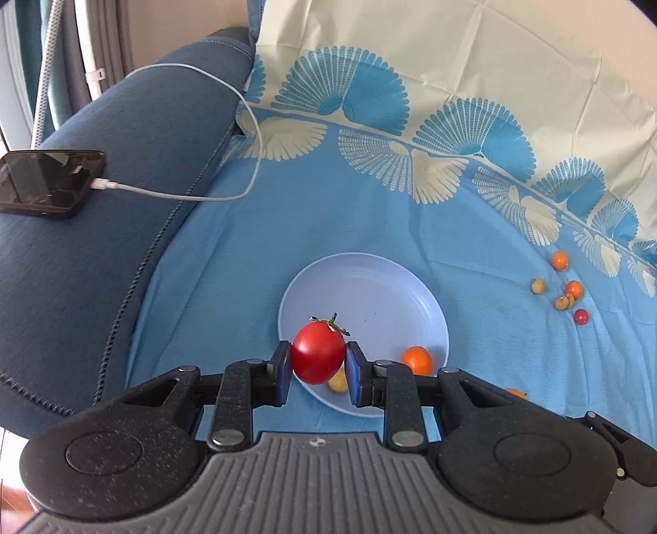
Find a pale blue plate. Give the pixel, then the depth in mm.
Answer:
[370,284], 367 mm

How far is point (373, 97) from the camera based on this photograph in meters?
0.495

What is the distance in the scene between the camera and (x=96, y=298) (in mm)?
215

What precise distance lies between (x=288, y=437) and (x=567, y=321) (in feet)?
1.814

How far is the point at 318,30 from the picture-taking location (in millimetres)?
412

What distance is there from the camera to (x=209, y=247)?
0.360 m

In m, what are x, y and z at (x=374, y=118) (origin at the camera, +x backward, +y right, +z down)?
(-0.521, 0.102, -0.297)

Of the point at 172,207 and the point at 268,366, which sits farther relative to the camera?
the point at 172,207

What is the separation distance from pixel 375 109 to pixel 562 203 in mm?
492

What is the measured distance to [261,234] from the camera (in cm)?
38.6

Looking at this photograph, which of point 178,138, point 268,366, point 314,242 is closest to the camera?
point 268,366

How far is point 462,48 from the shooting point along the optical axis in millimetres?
401

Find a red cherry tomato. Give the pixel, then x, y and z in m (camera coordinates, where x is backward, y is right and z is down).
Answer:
(318,352), at (-0.135, -0.001, 0.035)

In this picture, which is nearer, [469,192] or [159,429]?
[159,429]

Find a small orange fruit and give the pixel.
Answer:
[417, 360]

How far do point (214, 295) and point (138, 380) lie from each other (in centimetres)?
12.8

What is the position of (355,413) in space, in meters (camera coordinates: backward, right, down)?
(-0.268, 0.033, 0.130)

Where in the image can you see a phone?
[49,183]

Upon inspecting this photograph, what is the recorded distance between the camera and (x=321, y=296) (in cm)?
34.5

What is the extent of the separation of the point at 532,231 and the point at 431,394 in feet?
1.893

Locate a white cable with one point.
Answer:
[257,166]

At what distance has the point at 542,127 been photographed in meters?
0.465

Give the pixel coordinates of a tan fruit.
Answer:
(338,382)
